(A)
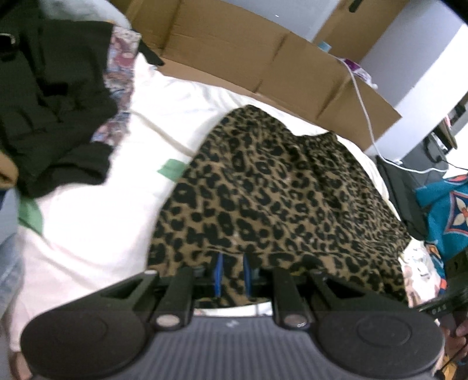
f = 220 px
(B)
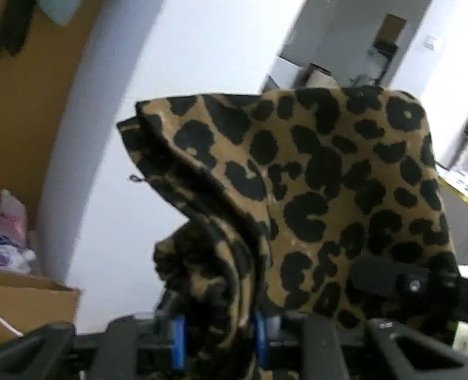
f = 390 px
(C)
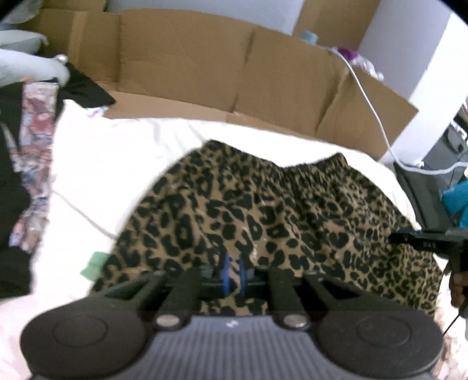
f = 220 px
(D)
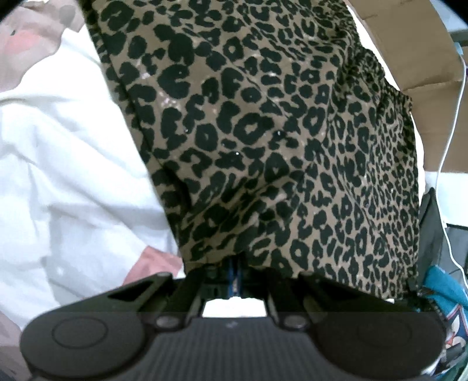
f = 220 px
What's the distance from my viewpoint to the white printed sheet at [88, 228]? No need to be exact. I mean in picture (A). 19 centimeters.
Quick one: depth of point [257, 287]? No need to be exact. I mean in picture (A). 9 centimeters.
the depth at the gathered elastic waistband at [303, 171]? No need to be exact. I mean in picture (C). 32 centimeters.
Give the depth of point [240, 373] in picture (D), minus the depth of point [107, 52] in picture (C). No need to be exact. -31 centimeters.
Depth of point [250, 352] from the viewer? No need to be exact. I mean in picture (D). 4 centimeters.
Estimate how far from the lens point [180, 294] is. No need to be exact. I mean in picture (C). 7 centimeters.
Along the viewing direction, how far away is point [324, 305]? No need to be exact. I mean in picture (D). 6 centimeters.
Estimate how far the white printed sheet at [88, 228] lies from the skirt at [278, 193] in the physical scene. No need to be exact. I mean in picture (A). 26 centimeters.
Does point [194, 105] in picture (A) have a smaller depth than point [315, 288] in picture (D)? No.
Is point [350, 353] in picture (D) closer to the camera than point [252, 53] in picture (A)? Yes.
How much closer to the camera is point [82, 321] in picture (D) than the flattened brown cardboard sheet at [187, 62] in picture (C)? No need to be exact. 33 centimeters.
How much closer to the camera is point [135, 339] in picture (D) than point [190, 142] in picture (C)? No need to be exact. 28 centimeters.
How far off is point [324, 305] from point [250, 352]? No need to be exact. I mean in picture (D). 3 centimeters.
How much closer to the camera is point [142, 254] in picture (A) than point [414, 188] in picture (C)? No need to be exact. 20 centimeters.
